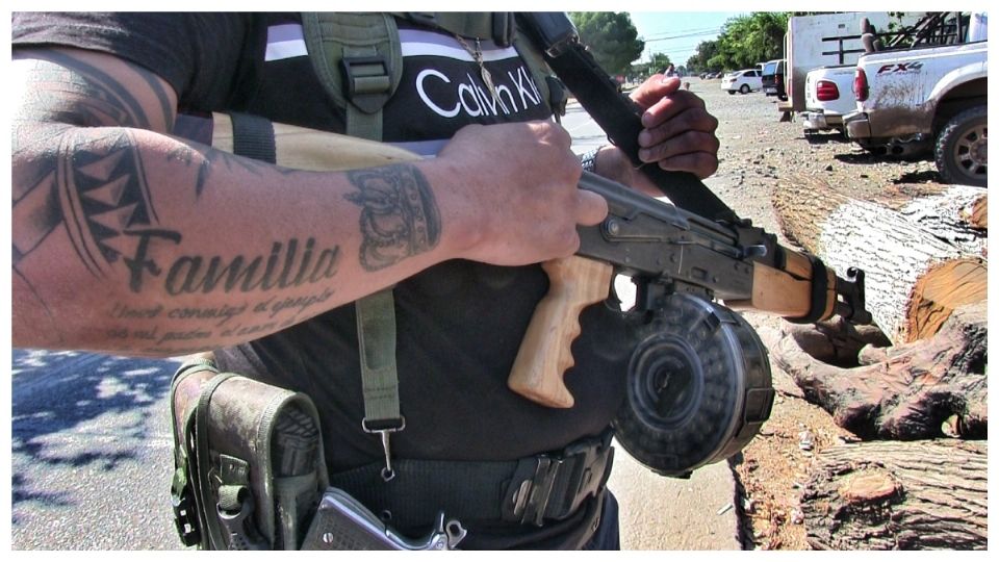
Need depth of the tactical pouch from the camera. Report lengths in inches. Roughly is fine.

approximately 29 in

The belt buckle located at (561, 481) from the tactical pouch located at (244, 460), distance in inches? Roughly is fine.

approximately 9 in

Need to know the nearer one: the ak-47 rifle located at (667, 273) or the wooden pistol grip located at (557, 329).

the wooden pistol grip

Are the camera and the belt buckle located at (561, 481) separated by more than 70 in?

no

